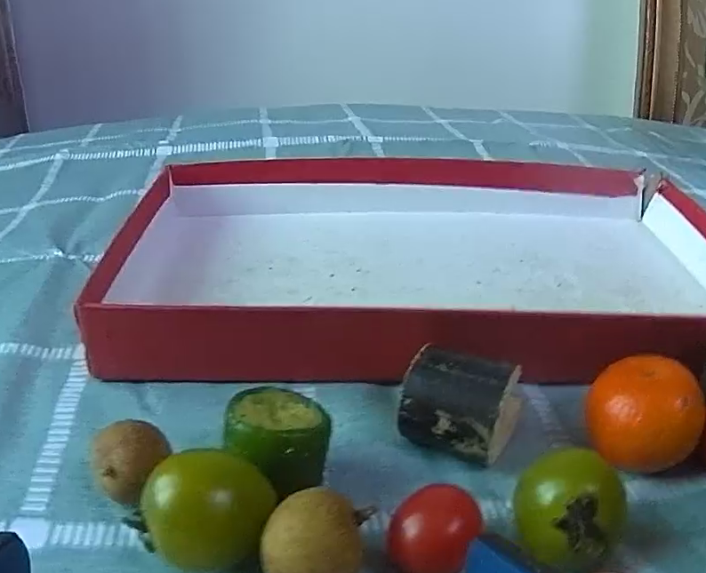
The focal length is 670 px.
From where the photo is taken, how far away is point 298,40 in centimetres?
119.9

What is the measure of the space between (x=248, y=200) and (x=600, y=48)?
0.981 metres

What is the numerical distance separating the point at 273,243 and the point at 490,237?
0.127m

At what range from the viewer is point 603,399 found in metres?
0.215

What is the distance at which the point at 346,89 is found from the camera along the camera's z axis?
123.1 cm

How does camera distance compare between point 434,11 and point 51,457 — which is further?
point 434,11

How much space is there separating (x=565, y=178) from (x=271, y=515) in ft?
1.106

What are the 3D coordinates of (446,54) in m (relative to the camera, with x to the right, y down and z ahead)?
(0.183, -0.434, 1.182)

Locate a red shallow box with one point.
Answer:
(445, 340)

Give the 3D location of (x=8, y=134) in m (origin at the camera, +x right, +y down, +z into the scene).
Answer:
(-0.732, -0.355, 1.285)

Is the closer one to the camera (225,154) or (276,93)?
(225,154)

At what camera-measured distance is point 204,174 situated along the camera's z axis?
404 millimetres

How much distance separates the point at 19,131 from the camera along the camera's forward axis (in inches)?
51.06

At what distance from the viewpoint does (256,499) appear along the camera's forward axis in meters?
0.167

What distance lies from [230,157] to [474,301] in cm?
29.3

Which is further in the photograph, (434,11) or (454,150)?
(434,11)

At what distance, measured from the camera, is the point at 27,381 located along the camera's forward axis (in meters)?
0.248

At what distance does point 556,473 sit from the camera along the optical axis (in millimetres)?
171
